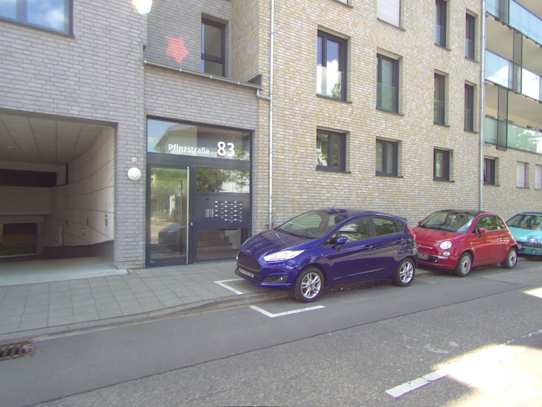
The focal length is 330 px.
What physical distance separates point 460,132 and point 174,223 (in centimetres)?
1225

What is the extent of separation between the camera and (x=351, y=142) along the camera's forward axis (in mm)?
10792

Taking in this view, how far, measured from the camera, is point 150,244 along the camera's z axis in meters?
9.23

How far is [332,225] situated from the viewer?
19.7ft

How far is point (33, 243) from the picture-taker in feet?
82.6

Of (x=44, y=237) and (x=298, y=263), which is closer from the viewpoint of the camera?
(x=298, y=263)

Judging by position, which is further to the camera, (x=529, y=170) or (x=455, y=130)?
(x=529, y=170)

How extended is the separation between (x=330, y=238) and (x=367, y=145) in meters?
6.28

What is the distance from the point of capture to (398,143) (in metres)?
12.2

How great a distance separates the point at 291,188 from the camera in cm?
944

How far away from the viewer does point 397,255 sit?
672 centimetres

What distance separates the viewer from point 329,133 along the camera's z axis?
1060 centimetres

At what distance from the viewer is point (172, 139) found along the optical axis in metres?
9.48

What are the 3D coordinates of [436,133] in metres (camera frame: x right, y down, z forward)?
(6.47, -2.63, 13.43)

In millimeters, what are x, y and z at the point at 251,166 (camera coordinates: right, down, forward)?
(-518, -966, 8927)

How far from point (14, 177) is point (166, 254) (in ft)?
48.0

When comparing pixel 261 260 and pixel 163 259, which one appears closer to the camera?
pixel 261 260

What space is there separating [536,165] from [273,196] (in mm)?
17590

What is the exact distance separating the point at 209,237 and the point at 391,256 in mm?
5873

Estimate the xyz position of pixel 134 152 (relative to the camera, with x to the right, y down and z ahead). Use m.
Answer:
(-2.95, -1.06, 7.08)

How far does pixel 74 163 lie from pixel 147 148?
777cm

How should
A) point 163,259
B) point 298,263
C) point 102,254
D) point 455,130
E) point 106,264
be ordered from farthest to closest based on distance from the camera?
1. point 455,130
2. point 102,254
3. point 163,259
4. point 106,264
5. point 298,263

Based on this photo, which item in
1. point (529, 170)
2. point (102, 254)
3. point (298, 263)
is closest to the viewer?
point (298, 263)
